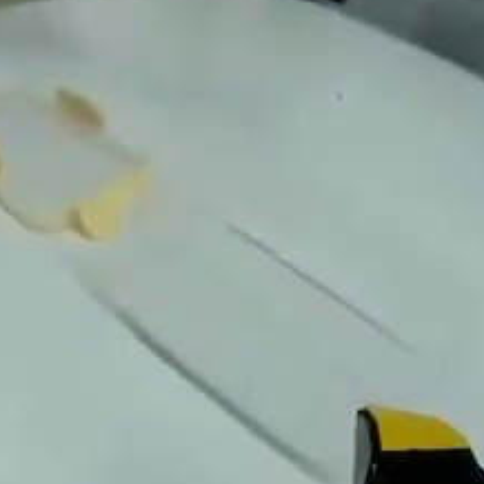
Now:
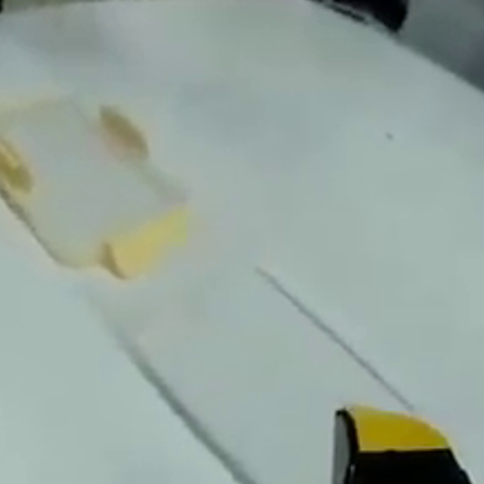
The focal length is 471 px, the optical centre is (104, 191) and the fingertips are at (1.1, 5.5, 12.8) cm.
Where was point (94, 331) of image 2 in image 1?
[69, 291]
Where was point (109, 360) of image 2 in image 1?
[87, 316]
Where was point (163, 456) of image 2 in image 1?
[155, 399]
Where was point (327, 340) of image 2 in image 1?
[305, 283]
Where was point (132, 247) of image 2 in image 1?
[98, 210]
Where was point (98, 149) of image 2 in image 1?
[54, 129]
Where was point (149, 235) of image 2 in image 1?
[113, 198]
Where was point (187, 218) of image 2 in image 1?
[149, 181]
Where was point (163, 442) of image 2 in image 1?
[151, 389]
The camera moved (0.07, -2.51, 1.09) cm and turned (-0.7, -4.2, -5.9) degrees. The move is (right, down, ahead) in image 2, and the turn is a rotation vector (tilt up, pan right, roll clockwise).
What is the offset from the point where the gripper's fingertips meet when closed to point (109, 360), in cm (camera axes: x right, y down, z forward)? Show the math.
Match in image 1: (87, 316)
Lens distortion: too large to triangulate
Depth ≈ 23.2 cm
Right of the camera ≈ 0.3 cm
Down from the camera ≈ 8.7 cm
From the fingertips = (right, down, depth) - fingertips = (0.3, 8.7, 23.2) - (1.1, 5.5, 12.8) = (-0.8, 3.2, 10.4) cm
Between the fingers? no
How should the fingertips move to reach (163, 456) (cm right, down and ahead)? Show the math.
Match in image 1: (155, 399)
Lens distortion: too large to triangulate
Depth ≈ 19.2 cm
Right of the camera ≈ 2.7 cm
Down from the camera ≈ 12.3 cm
From the fingertips = (right, down, depth) - fingertips = (2.7, 12.3, 19.2) - (1.1, 5.5, 12.8) = (1.6, 6.8, 6.4) cm
Between the fingers? no
